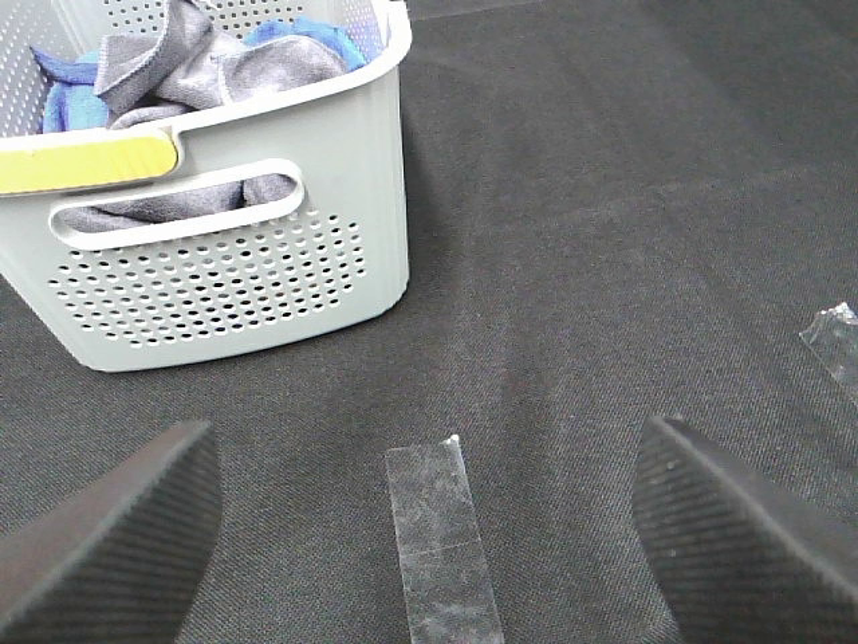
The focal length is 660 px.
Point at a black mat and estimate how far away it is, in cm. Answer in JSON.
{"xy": [603, 201], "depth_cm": 52.3}
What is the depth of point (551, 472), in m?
0.379
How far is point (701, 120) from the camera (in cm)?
58.5
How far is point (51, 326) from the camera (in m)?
0.392
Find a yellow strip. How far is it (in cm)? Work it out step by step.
Position in the image: (87, 164)
Endpoints: (87, 131), (93, 188)
Span in pixels = √((93 − 87)² + (188 − 131)²) = 57 px
True span ≈ 2.5 cm
Distance = focal length × true span ÷ span in pixels = 660 × 2.5 ÷ 57 = 28.9 cm
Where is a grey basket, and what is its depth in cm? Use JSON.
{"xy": [229, 287], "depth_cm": 38.2}
